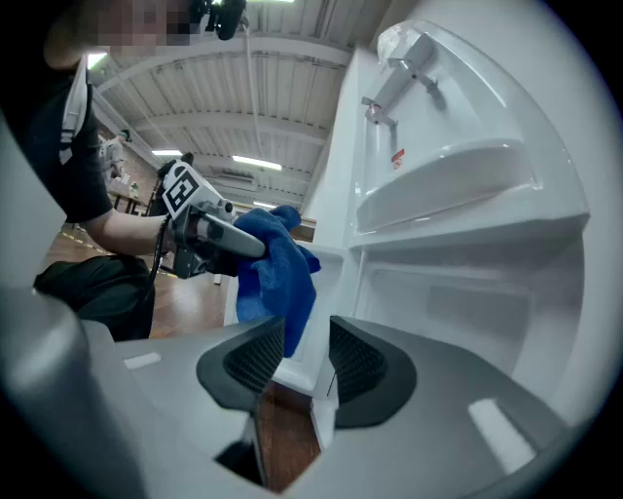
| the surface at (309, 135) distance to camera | 2.315 m |
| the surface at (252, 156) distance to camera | 3.255 m |
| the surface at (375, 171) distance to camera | 0.268 m |
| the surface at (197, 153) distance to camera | 3.108 m |
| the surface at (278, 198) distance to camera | 4.695 m |
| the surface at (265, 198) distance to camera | 4.626 m |
